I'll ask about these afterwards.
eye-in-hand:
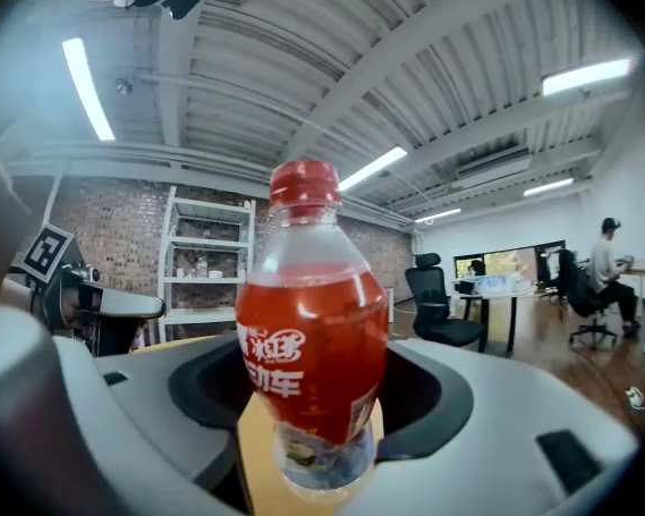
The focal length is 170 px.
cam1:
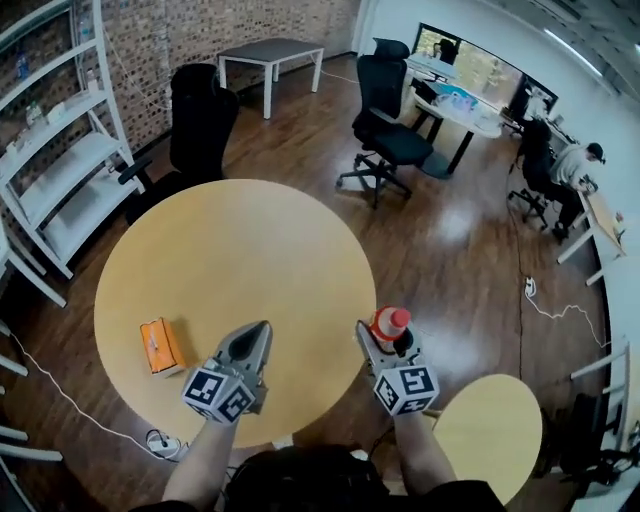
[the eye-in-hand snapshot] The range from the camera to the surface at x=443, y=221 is 4.28m.
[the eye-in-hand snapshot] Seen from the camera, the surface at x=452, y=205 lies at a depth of 4.03m.
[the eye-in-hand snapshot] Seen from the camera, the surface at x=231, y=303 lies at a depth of 2.18m.
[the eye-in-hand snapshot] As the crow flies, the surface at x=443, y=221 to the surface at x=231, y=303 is 5.43m.
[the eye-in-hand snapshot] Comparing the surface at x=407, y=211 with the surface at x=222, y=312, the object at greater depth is the surface at x=407, y=211.
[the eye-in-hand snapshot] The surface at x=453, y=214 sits 4.01m from the camera.
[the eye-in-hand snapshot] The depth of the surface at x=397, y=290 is 4.73m.
